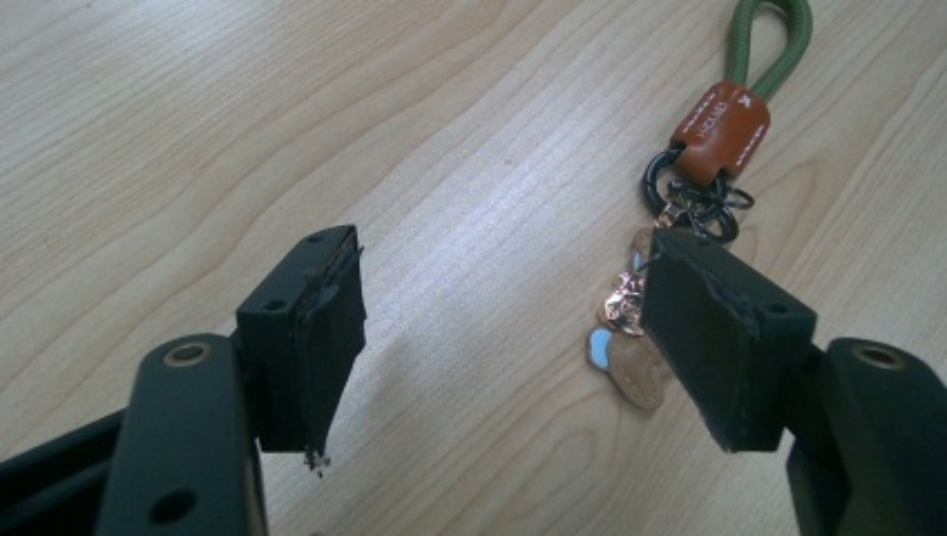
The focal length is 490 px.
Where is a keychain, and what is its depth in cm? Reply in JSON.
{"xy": [718, 135], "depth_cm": 16.3}
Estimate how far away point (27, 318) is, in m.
0.138
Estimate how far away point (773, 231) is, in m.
0.165
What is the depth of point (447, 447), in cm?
13.4
